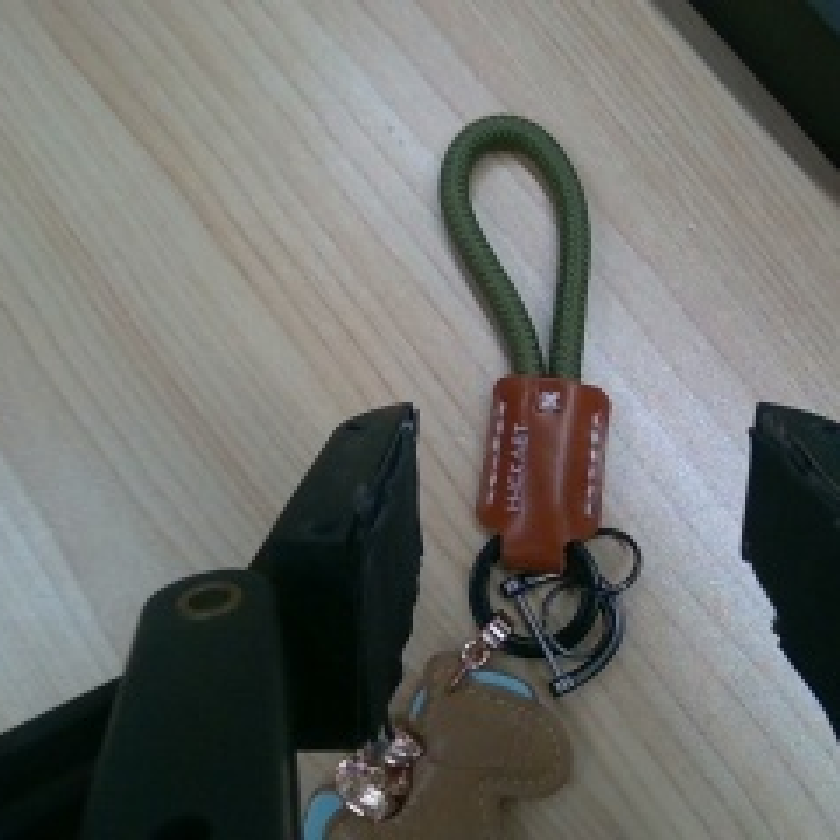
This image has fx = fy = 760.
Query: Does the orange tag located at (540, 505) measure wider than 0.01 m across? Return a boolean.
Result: true
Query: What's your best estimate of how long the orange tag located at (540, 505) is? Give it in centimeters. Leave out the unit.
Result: 4
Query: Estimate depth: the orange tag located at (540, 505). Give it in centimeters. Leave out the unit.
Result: 16
